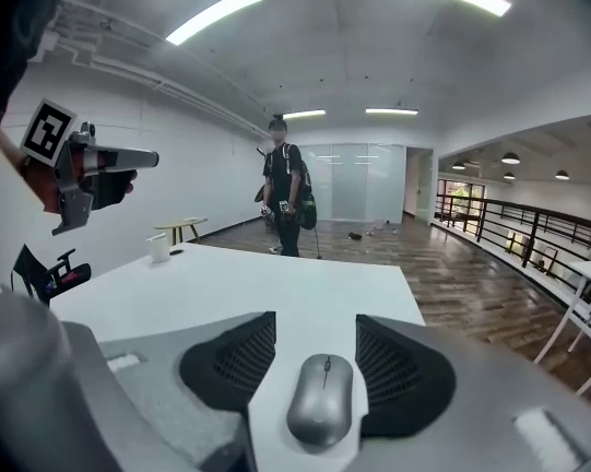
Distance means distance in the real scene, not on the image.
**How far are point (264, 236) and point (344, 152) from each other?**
9.7 ft

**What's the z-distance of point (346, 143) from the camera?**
12.7 ft

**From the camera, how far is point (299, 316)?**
0.8 ft

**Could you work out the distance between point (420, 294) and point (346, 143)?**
13.1 ft

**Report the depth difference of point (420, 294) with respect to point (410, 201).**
-11.8 ft

